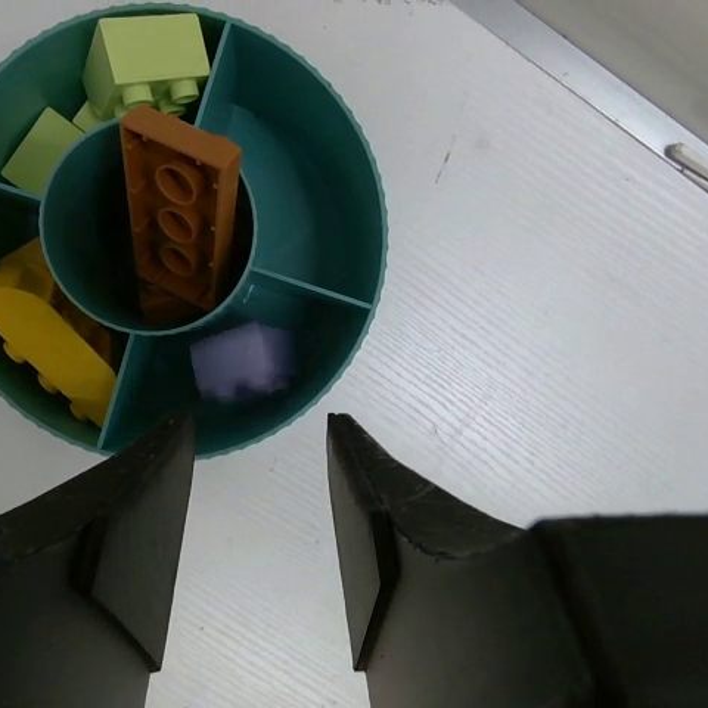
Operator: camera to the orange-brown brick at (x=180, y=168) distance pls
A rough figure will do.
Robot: 15 cm
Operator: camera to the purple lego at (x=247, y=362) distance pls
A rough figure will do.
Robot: 22 cm
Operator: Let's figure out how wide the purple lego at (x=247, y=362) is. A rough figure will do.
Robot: 3 cm
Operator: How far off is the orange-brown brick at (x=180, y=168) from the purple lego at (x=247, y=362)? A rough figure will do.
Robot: 9 cm
